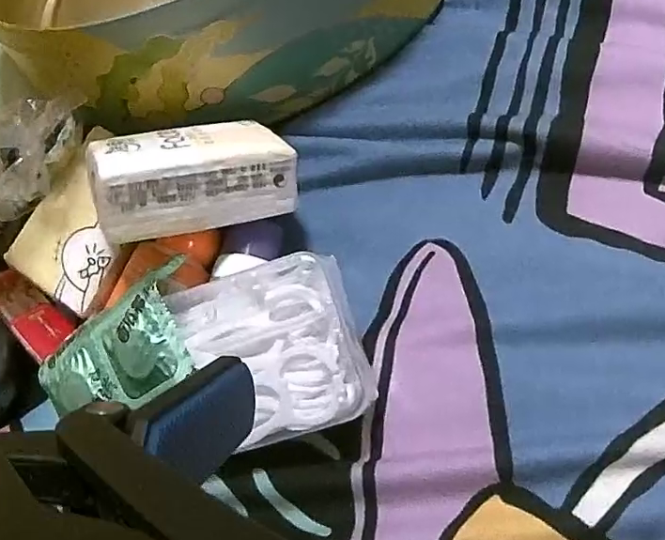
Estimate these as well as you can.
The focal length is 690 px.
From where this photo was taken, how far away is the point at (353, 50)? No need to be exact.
Roughly 30 centimetres.
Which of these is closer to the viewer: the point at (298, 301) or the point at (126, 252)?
The point at (298, 301).
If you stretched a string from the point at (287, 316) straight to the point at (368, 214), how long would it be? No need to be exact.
Roughly 7 centimetres.
